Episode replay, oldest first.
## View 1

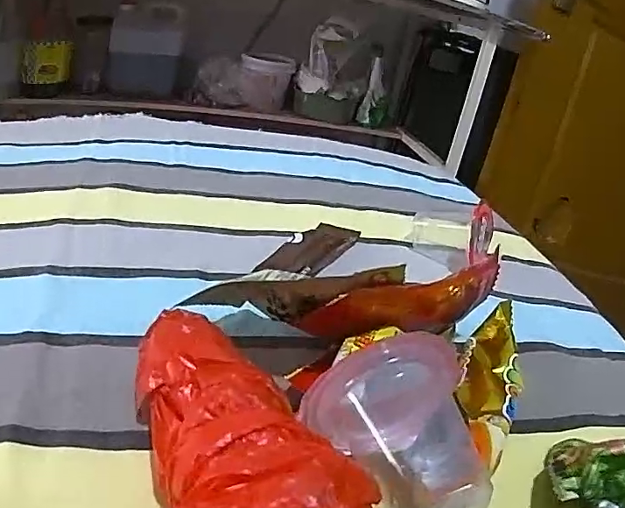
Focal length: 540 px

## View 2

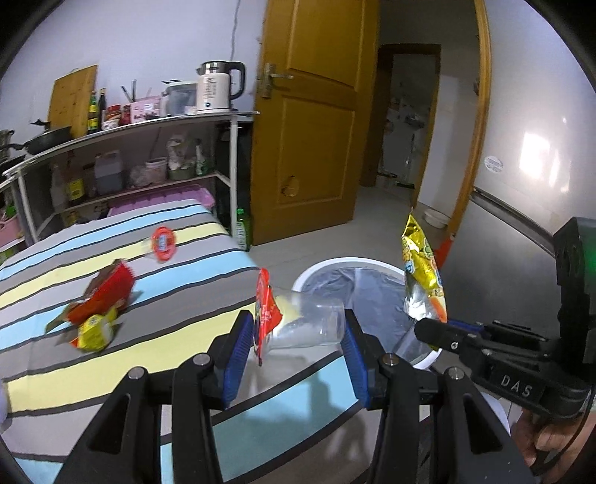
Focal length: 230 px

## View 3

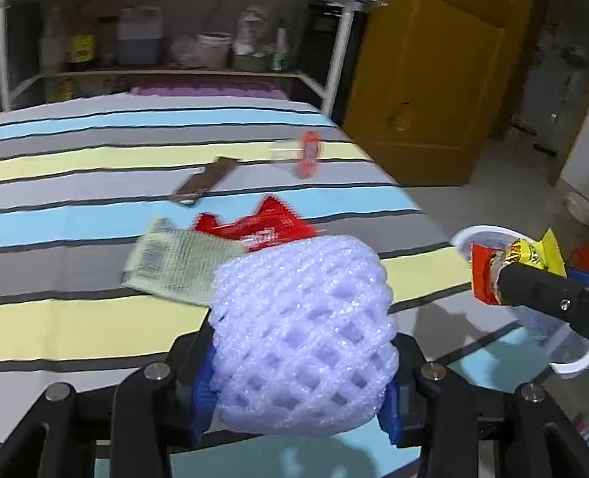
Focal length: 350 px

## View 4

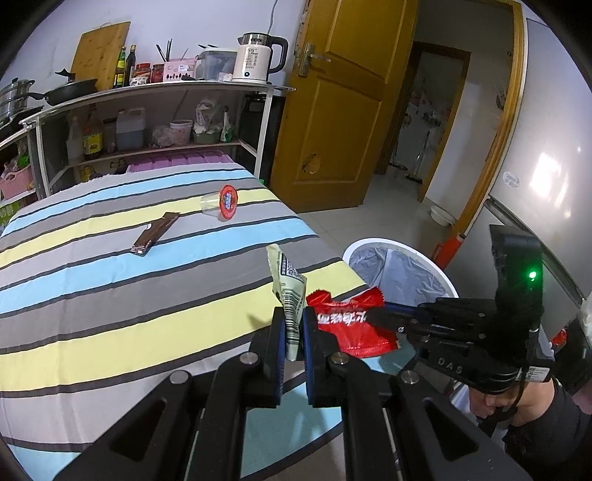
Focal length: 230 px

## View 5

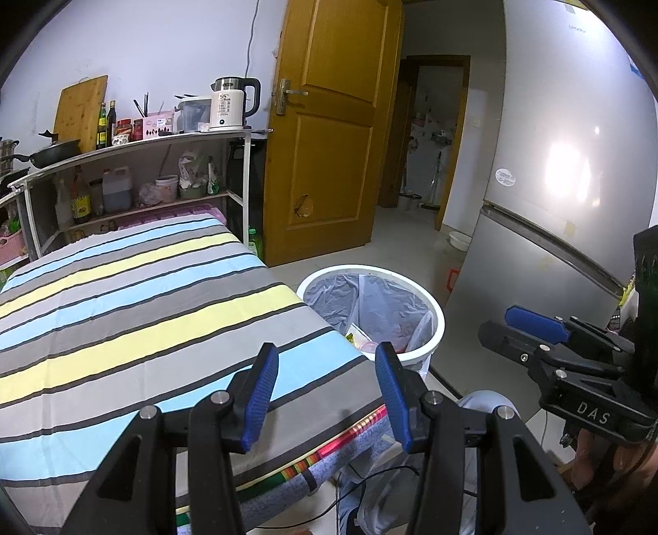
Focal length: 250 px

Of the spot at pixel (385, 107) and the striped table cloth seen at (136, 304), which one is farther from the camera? the spot at pixel (385, 107)
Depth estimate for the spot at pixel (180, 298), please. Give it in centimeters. 27.9cm
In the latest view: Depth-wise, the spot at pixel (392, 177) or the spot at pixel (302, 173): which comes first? the spot at pixel (302, 173)
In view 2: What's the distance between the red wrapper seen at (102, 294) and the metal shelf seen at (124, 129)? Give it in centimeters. 77.5cm
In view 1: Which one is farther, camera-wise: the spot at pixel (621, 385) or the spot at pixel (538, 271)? the spot at pixel (538, 271)
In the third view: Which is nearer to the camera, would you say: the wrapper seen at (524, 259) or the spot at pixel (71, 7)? the wrapper seen at (524, 259)
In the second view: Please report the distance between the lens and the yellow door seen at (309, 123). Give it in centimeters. 106.8cm
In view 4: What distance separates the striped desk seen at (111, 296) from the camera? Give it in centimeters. 16.9cm
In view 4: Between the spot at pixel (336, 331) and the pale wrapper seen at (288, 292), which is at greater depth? the spot at pixel (336, 331)
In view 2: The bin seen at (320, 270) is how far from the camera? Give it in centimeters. 38.0cm
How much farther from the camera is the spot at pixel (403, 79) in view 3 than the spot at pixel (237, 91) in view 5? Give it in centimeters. 37.7cm
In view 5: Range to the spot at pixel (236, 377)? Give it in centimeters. 9.1cm
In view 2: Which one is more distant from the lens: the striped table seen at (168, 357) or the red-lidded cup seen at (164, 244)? the red-lidded cup
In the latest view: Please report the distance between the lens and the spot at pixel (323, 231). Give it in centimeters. 147.2cm
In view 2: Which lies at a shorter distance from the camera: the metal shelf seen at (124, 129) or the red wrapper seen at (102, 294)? the red wrapper
